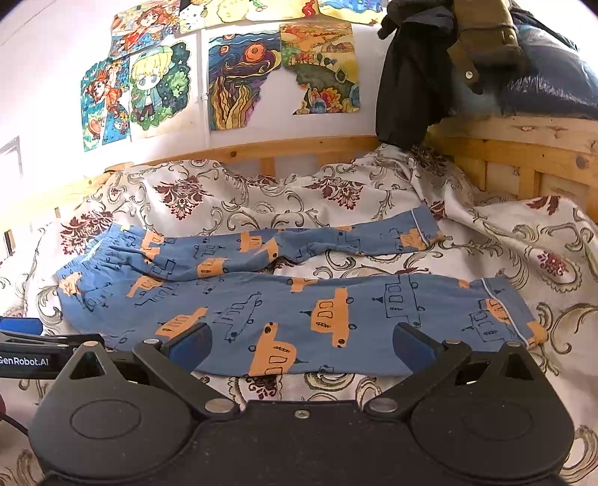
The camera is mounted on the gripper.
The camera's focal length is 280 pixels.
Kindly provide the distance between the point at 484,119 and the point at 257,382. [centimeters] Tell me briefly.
It comes to 75 centimeters.
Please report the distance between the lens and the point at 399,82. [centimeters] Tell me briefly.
Looks like 59 centimeters.
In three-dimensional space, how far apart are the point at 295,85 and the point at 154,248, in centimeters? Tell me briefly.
I'd say 73 centimeters.
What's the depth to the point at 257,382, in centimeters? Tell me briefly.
It's roughly 23 centimeters from the lens.
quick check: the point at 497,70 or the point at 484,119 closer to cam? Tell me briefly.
That's the point at 497,70.
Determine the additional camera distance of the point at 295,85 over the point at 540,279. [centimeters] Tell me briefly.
59 centimeters behind.
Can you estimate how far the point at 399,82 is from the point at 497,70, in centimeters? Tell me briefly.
Approximately 29 centimeters.
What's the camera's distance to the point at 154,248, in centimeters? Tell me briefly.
Maybe 45 centimeters.
